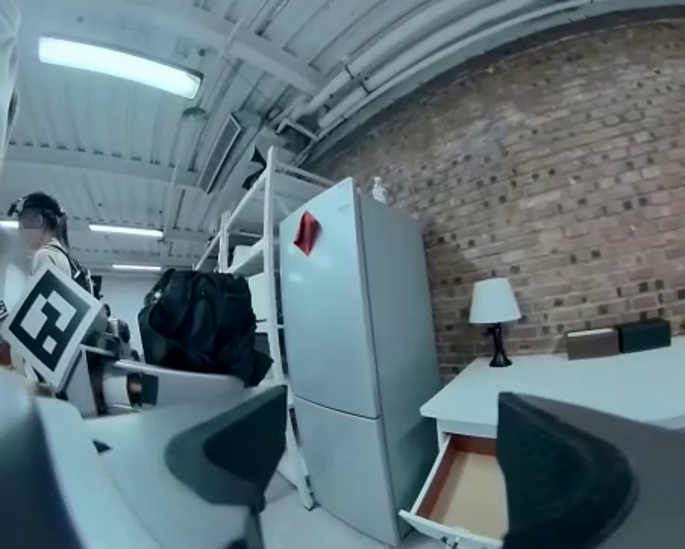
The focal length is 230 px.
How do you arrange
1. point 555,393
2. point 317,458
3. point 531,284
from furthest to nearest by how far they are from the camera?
1. point 317,458
2. point 531,284
3. point 555,393

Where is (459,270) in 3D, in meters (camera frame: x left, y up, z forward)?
(-0.598, 0.020, 1.064)

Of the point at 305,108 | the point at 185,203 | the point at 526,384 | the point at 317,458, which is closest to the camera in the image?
the point at 526,384

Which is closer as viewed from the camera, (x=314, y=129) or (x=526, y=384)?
(x=526, y=384)

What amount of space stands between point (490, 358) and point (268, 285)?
1.114 metres

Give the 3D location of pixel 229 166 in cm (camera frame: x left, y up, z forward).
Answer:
(128.7, 118.9, 236.2)

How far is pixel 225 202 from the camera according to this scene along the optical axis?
11.874 ft

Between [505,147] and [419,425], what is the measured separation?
1.422m

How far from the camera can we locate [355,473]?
0.732 meters

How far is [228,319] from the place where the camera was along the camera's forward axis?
18.3cm

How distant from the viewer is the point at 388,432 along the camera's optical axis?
0.704m

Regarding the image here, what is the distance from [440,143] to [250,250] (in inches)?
51.30

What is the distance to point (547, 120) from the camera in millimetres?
720

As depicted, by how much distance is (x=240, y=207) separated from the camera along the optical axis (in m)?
1.620

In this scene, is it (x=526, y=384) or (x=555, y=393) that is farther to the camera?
(x=526, y=384)

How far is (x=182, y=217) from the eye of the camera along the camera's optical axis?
4006 mm

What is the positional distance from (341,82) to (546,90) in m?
1.270

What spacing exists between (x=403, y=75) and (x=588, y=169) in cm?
126.3

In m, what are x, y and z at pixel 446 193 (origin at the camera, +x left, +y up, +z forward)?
(-0.568, 0.461, 1.145)

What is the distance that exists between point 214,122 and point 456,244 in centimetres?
259.3

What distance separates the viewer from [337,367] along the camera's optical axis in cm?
79.8

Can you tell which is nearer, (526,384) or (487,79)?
(526,384)

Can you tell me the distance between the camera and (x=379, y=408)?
697 millimetres
